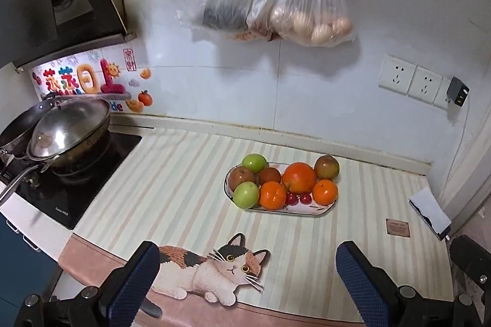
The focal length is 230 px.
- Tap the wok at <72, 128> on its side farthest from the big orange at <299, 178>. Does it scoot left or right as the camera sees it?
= right
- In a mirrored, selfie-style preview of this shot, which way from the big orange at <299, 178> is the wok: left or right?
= right
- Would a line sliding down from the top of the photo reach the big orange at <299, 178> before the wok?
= no
